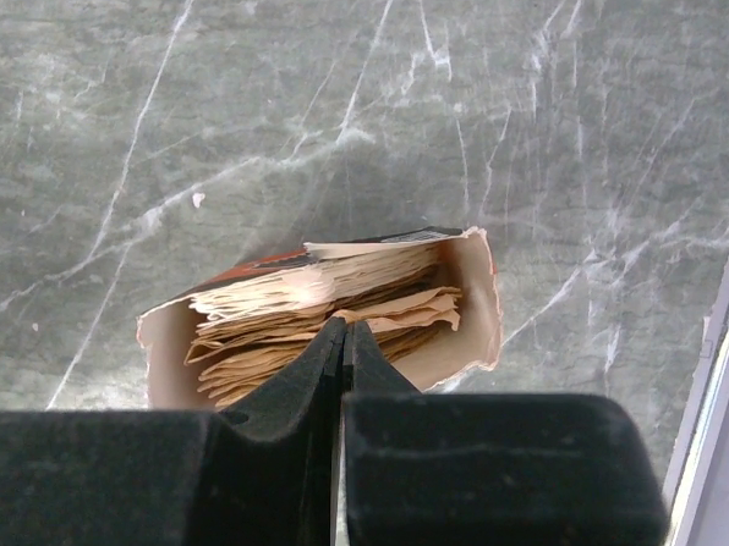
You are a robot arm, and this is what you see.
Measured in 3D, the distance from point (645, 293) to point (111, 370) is 14.0 in.
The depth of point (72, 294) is 12.4 in.
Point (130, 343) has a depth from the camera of 12.5 in.
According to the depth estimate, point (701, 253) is 11.9 in from the camera.
